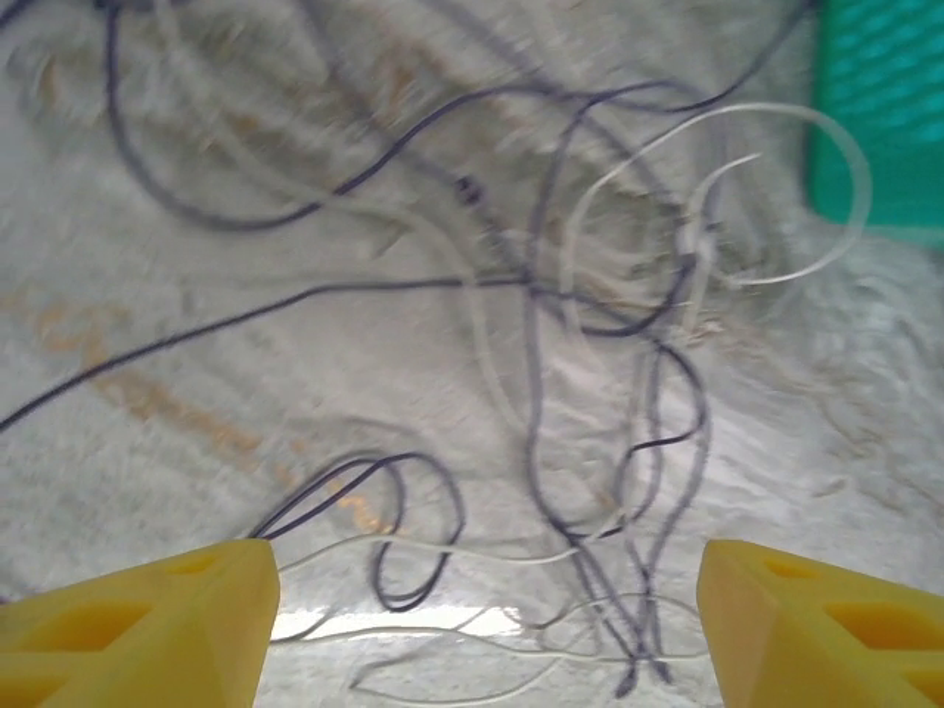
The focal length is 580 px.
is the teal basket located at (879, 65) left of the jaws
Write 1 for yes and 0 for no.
0
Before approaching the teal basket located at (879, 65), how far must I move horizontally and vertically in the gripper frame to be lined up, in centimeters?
right by 15.4 centimeters, then up by 7.7 centimeters
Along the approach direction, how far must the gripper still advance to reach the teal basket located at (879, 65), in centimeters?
approx. 18.5 centimeters
